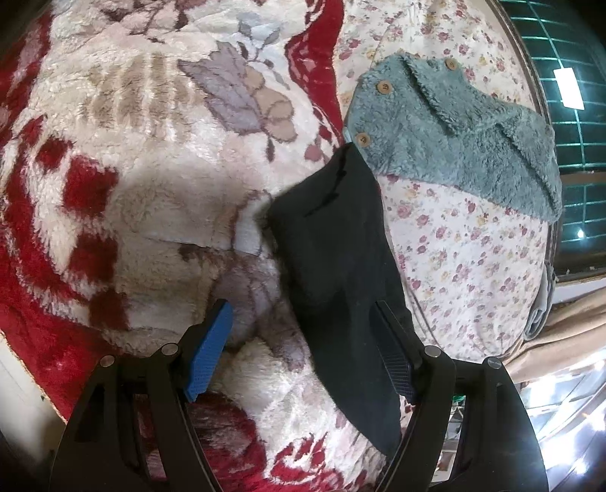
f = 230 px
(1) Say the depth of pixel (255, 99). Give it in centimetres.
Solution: 17.2 cm
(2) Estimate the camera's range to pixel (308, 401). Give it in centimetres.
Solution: 15.7 cm
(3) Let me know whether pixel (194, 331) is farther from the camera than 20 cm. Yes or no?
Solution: no
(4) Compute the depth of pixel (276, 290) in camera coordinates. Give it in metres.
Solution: 0.153 m
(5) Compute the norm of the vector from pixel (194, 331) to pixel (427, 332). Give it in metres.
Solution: 0.670 m
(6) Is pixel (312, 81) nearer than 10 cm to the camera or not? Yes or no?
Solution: no
